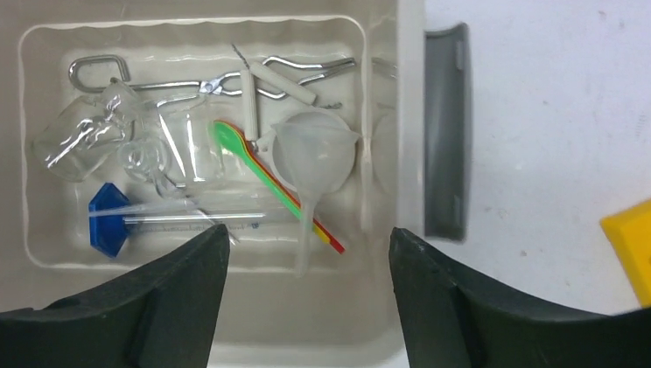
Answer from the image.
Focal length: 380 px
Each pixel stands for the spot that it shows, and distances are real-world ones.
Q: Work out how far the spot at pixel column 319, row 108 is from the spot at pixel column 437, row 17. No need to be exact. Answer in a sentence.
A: My estimate is 0.12 meters.
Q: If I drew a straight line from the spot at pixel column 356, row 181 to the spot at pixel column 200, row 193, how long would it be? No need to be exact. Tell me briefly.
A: Looks like 0.13 meters.
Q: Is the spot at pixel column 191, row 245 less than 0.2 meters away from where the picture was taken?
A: Yep
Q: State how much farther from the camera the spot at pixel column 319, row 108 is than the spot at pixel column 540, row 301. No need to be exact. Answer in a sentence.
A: My estimate is 0.22 meters.
